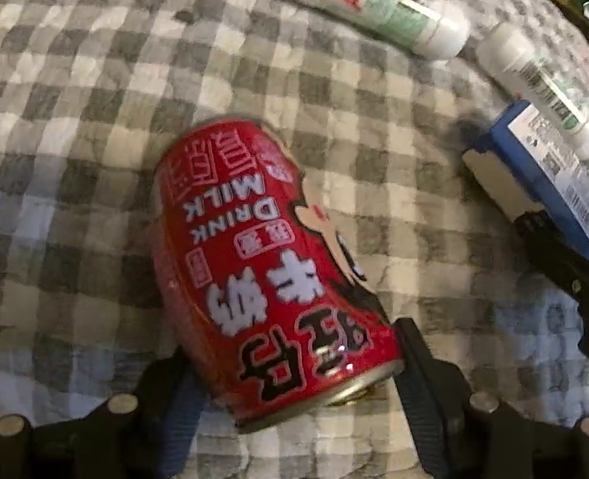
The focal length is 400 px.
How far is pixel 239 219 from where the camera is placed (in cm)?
9.4

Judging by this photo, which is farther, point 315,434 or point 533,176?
point 533,176

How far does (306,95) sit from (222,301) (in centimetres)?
12.2

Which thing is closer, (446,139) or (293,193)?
(293,193)

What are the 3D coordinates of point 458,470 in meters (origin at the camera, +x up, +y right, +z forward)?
(-0.044, 0.031, 0.061)

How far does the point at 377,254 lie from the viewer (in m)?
0.166

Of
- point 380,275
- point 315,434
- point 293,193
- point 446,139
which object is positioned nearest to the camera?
point 293,193

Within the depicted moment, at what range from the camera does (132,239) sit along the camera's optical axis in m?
0.135

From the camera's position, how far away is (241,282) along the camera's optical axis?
8.8cm

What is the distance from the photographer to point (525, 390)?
170 millimetres

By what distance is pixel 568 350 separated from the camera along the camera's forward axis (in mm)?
185

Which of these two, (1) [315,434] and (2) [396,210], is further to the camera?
(2) [396,210]

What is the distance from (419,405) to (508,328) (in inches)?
4.76

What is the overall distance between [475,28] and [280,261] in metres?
0.248

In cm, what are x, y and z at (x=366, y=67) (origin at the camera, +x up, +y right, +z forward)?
(9.0, 3.8, 19.3)

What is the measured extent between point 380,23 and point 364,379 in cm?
17.8

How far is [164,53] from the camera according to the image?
157 mm

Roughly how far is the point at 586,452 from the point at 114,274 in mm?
145

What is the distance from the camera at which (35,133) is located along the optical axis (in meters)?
0.132

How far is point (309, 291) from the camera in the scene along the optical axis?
8.8cm

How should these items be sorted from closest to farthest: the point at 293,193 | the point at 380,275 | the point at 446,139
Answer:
the point at 293,193
the point at 380,275
the point at 446,139

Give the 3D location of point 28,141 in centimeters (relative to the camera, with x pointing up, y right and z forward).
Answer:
(3.9, -10.8, 13.1)

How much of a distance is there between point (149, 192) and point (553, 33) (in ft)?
1.202
